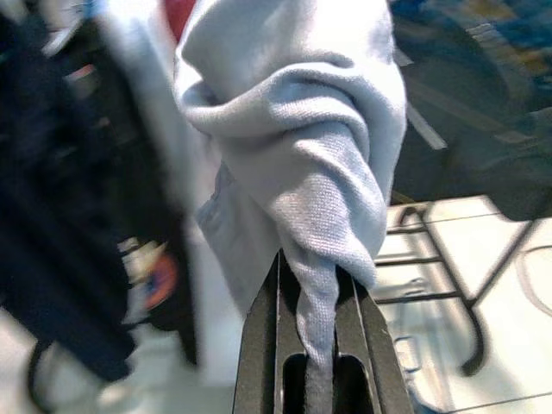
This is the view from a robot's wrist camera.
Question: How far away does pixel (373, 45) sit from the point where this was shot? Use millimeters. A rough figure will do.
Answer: 92mm

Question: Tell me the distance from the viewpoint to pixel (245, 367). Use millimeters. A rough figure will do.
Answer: 66mm

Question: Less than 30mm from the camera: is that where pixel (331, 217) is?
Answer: no

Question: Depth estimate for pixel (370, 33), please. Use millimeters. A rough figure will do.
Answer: 92mm

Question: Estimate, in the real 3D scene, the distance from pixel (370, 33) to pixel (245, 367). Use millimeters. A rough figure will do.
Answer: 87mm

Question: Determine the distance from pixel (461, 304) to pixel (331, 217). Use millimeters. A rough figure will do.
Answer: 1039mm

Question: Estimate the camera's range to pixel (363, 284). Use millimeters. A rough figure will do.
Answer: 79mm

